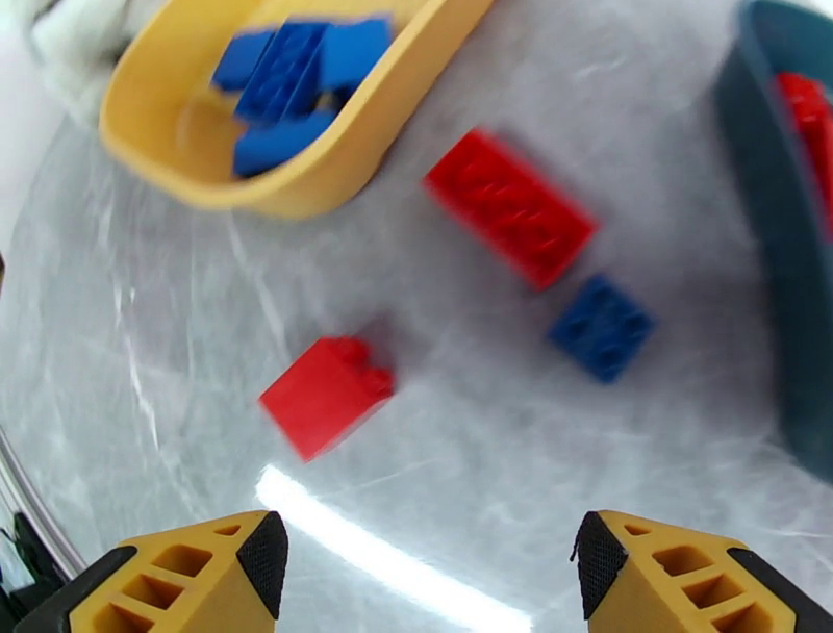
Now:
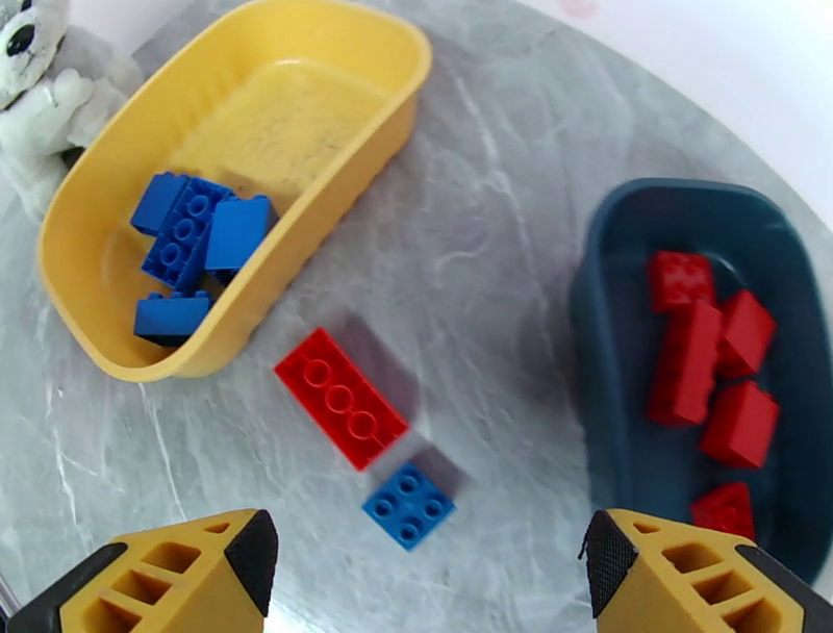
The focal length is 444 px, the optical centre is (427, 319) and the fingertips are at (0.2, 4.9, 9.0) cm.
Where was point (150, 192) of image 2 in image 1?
[231, 49]
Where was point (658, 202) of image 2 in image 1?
[772, 24]
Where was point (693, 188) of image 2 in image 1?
[801, 11]
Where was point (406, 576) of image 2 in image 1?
[596, 427]
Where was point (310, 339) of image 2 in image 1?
[461, 145]
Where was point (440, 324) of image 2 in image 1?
[597, 130]
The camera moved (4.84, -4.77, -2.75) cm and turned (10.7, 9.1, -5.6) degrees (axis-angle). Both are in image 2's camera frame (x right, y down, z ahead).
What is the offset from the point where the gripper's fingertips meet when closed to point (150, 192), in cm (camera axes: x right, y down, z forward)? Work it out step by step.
Match in image 1: (231, 49)
Lens distortion: too large to triangulate
Depth ≈ 23.1 cm
Right of the camera ≈ -17.9 cm
Down from the camera ≈ -8.2 cm
From the fingertips = (right, down, depth) − fingertips = (-17.9, -8.2, 23.1) − (0.2, 4.9, 9.0) = (-18.1, -13.1, 14.1) cm
Between the fingers? no
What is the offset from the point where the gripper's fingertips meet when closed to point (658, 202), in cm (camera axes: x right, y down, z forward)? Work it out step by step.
Match in image 1: (772, 24)
Lens distortion: too large to triangulate
Depth ≈ 19.6 cm
Right of the camera ≈ 11.8 cm
Down from the camera ≈ -6.0 cm
From the fingertips = (right, down, depth) − fingertips = (11.8, -6.0, 19.6) − (0.2, 4.9, 9.0) = (11.6, -10.9, 10.6) cm
Between the fingers? no
